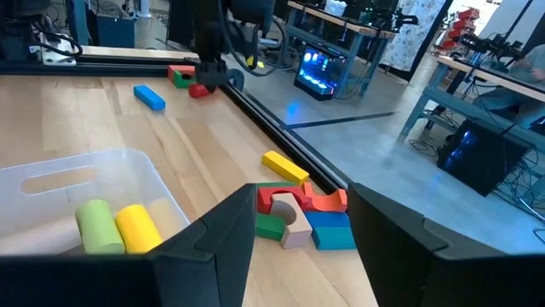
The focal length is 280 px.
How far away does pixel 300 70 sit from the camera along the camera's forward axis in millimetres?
3754

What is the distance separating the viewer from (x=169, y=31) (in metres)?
3.459

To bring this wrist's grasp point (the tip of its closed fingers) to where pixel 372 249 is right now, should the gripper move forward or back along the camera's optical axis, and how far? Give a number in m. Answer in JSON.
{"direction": "back", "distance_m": 0.023}

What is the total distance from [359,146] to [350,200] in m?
2.684

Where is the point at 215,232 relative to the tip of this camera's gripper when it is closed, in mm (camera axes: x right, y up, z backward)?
(-25, -1, 42)

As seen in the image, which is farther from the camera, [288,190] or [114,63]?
[114,63]

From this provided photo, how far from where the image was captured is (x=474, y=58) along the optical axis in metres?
2.408

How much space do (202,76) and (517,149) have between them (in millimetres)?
2747

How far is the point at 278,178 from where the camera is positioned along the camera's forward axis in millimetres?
428

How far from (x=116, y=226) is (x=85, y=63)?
0.472m

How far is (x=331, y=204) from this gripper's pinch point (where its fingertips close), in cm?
28.8

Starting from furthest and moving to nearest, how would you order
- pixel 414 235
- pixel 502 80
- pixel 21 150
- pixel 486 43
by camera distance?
pixel 486 43
pixel 502 80
pixel 21 150
pixel 414 235

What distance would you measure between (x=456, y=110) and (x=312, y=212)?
9.353ft

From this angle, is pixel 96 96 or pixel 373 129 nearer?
pixel 96 96

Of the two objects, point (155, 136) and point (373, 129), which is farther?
point (373, 129)

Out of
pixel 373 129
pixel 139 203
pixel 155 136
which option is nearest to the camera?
pixel 139 203

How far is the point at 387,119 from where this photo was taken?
3.431 metres

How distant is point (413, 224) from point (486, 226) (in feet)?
8.446

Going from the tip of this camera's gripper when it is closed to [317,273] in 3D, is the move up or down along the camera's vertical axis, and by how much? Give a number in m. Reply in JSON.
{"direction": "down", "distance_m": 0.113}

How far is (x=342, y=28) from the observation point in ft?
11.656

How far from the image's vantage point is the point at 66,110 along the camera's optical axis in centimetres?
44.6

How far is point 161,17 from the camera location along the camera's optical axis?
3867 mm

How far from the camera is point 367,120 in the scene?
3.260 m

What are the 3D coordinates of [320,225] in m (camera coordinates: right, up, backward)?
(0.059, -0.090, -0.348)

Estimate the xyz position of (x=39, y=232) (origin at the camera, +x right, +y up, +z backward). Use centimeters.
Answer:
(-19.8, -6.7, -23.4)

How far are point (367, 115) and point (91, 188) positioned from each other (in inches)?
134.89

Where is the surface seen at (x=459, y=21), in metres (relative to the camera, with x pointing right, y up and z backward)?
(2.638, 1.863, -3.907)
